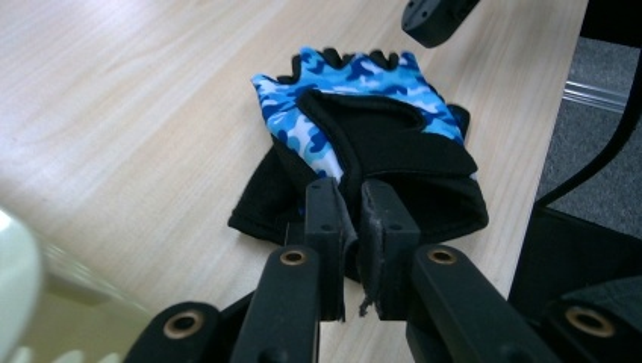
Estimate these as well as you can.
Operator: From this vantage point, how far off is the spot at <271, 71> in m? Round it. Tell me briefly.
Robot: Roughly 0.21 m.
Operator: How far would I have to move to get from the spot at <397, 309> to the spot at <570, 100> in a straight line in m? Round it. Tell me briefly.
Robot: Just about 1.24 m.
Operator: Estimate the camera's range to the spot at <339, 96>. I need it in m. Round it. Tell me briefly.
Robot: Depth: 0.14 m.
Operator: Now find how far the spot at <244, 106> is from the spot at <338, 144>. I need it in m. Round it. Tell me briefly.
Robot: Estimated: 0.10 m.
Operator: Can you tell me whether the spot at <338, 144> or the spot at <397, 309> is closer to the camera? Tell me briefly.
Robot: The spot at <397, 309> is nearer the lens.
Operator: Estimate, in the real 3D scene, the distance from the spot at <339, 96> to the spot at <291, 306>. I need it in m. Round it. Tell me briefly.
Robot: I'd say 0.10 m.
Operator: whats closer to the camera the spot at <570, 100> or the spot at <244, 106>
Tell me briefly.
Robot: I'd say the spot at <244, 106>.
